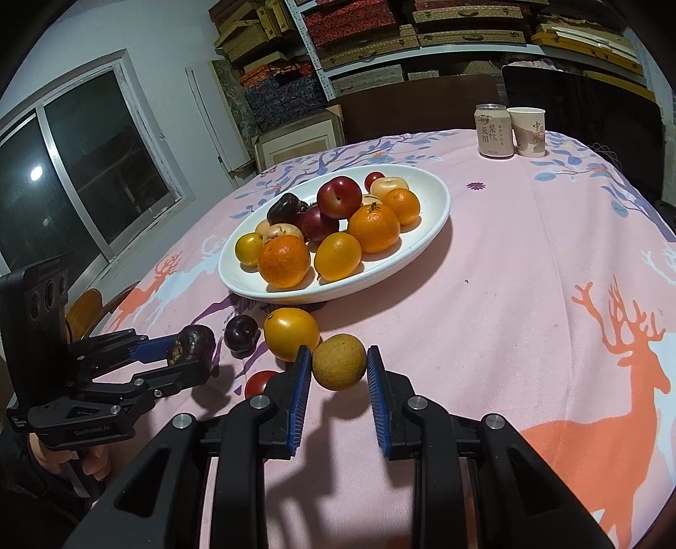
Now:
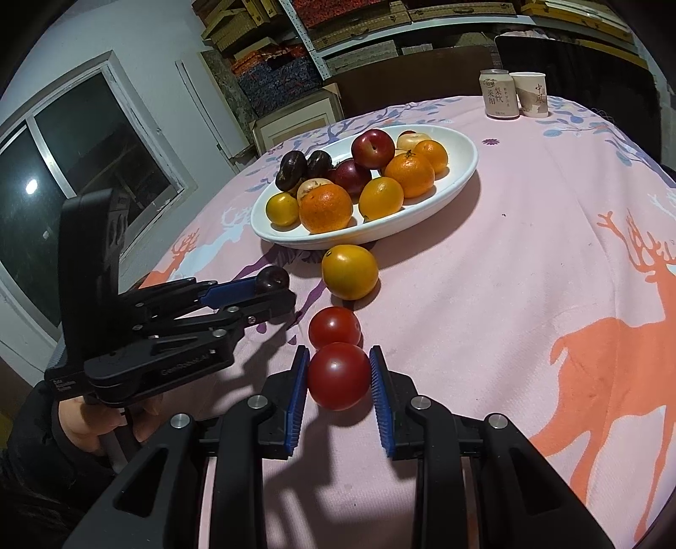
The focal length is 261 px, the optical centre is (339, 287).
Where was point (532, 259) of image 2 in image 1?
[484, 338]
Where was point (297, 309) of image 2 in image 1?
[245, 360]
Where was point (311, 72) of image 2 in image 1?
[317, 91]
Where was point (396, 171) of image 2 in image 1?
[357, 226]
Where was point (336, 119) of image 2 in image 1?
[336, 143]
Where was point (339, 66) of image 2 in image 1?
[345, 87]
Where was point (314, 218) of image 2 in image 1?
[269, 272]
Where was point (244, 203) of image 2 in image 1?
[225, 231]
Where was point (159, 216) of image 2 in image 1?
[155, 223]
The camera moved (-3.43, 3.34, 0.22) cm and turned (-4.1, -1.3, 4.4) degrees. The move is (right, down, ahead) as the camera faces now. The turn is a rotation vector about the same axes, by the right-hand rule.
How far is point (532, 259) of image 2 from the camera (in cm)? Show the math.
Same point in image 1: (484, 338)
Lens distortion: too large to triangulate
Depth ≈ 14.0 cm
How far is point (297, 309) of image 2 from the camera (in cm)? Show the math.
Same point in image 1: (245, 360)
Lens distortion: too large to triangulate
Depth ≈ 20.1 cm
